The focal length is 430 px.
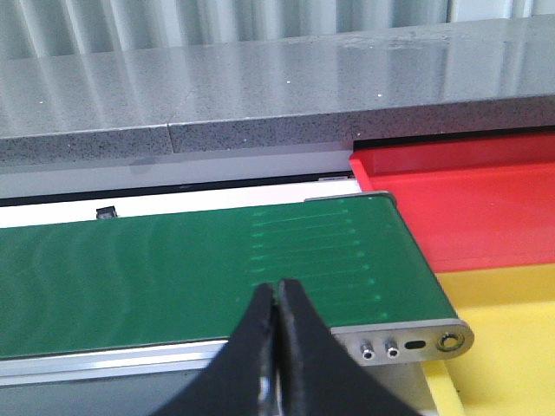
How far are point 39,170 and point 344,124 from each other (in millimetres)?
391

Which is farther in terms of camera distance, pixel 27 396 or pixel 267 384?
pixel 27 396

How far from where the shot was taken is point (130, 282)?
29.5cm

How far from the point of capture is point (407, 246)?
1.004ft

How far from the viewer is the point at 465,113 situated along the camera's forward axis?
50.2cm

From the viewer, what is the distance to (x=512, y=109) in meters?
0.50

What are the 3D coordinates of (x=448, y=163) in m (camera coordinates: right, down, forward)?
(0.219, -0.044, 0.541)

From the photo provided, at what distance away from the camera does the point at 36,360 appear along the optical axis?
9.67 inches

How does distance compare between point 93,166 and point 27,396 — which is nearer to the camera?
point 27,396

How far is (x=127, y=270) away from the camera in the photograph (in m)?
0.31

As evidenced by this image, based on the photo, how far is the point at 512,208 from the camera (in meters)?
0.46

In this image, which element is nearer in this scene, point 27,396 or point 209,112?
point 27,396

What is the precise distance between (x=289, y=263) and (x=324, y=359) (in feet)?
0.74

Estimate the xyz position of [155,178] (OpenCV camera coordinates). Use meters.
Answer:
(-0.158, -0.025, 0.565)

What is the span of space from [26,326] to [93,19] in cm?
99.8

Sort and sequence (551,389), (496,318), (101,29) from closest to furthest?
1. (551,389)
2. (496,318)
3. (101,29)

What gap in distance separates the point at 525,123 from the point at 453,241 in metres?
0.20

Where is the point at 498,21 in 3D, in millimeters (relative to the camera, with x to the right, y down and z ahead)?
(506, -401, 978)

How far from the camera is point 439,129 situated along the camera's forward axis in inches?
20.15

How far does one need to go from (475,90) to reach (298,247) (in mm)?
357

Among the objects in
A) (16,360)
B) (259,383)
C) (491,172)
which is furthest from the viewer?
(491,172)

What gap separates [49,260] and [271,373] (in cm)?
30.4

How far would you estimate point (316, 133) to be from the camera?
1.691ft
